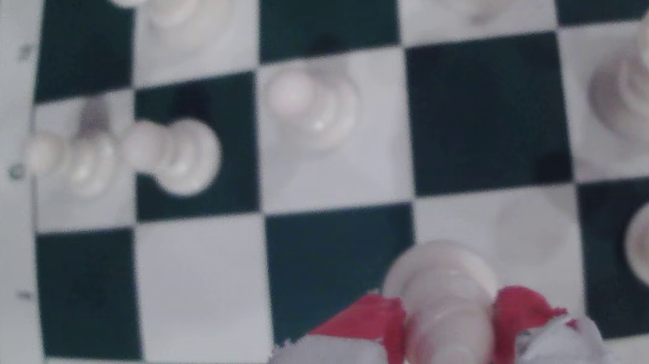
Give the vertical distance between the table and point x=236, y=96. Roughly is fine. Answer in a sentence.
It's 0 cm up.
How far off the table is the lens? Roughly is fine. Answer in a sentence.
The camera is at 17 cm.
